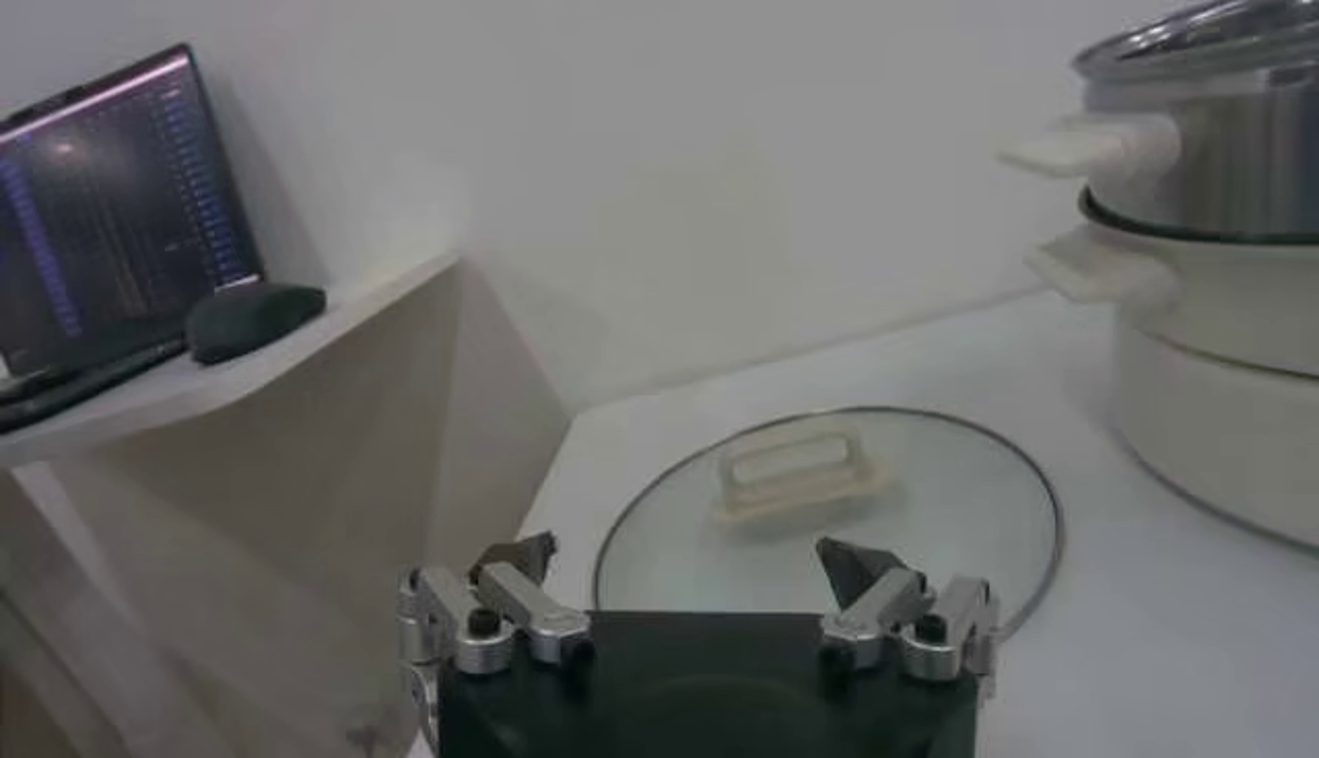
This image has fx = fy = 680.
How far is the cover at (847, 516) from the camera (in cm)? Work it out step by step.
Physical size ≈ 27.9 cm
Opposite edges: (632, 498), (1061, 534)
Size in the image = √((1061 - 632)² + (534 - 498)²) = 431 px
Distance = focal length · physical size / size in the image = 680 · 27.9 / 431 = 44.0 cm
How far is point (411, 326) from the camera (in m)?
0.716
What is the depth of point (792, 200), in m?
0.621
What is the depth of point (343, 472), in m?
0.799
